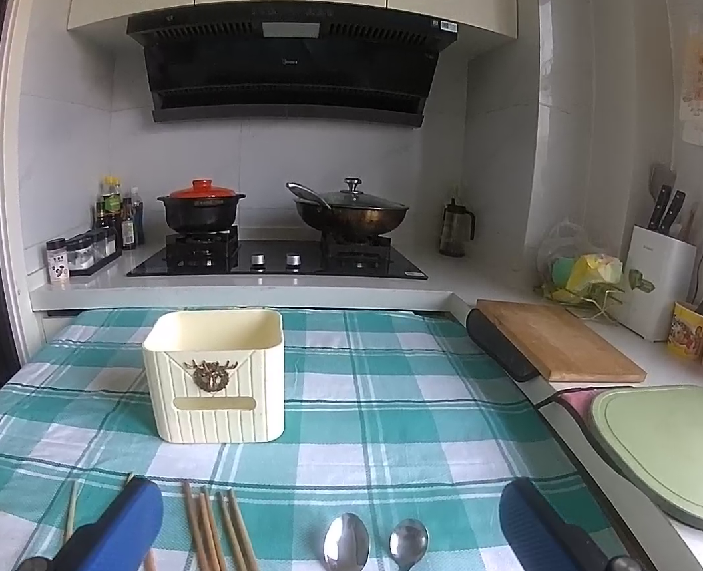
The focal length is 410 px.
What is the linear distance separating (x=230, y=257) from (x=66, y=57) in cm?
81.4

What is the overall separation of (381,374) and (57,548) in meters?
0.524

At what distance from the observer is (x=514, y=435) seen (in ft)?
1.652

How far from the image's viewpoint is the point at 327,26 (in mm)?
989

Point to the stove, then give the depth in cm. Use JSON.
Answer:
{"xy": [277, 259], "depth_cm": 109.8}

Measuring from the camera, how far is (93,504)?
31.8 centimetres

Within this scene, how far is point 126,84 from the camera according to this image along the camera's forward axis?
1189mm

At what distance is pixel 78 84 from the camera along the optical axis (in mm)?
928

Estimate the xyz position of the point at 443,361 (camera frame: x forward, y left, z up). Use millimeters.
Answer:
(713, -165, -133)

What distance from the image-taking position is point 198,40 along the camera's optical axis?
1.010 metres

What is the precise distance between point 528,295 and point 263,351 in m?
0.789

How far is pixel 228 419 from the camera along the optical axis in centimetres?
44.1

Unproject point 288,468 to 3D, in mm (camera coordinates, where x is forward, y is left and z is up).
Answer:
(421, 70, -203)

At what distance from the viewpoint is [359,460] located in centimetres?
44.4

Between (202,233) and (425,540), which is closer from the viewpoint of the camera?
(425,540)

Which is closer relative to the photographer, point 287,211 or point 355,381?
point 355,381

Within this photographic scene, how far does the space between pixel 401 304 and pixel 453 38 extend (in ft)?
2.544

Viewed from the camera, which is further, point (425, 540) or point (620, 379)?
point (620, 379)
